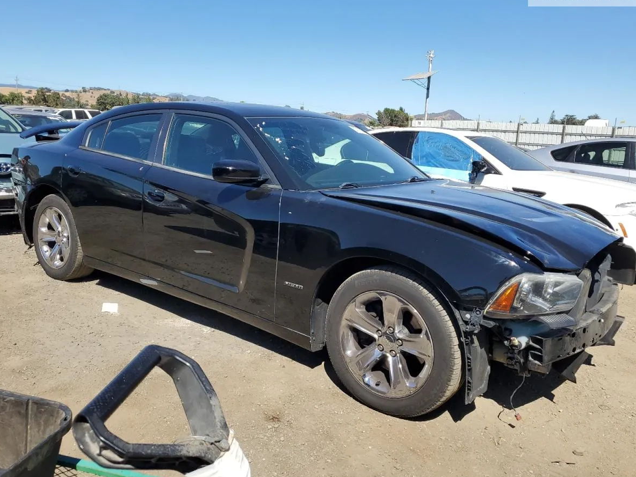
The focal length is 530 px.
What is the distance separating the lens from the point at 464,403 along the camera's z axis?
9.52 ft

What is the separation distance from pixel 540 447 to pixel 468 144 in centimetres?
499

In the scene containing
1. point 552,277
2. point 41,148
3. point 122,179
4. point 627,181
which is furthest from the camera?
point 627,181

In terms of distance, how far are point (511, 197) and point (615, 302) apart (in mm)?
900

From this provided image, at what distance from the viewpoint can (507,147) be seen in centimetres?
741

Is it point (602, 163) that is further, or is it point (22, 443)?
point (602, 163)

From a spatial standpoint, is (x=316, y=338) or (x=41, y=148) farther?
(x=41, y=148)

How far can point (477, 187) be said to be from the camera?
152 inches

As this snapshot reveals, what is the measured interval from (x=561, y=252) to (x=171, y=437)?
219 cm

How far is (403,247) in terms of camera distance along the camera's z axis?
2.68 metres

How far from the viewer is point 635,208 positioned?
5531 millimetres

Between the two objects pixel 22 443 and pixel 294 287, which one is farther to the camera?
pixel 294 287

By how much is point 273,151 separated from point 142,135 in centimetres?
133

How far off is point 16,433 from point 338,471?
1427 mm

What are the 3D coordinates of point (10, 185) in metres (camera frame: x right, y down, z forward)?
(-3.76, -0.64, 6.37)

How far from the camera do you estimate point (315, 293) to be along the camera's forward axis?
9.99ft

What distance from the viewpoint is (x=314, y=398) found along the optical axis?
3.10m

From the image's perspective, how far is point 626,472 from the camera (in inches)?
101

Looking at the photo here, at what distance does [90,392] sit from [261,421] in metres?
1.07

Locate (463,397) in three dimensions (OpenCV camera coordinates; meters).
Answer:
(0.88, 0.96, 3.21)

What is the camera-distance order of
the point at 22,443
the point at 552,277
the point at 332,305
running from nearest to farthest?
the point at 22,443
the point at 552,277
the point at 332,305

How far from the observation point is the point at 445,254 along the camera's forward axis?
2589 mm

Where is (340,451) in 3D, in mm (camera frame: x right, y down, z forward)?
(111, 1059, 2625)
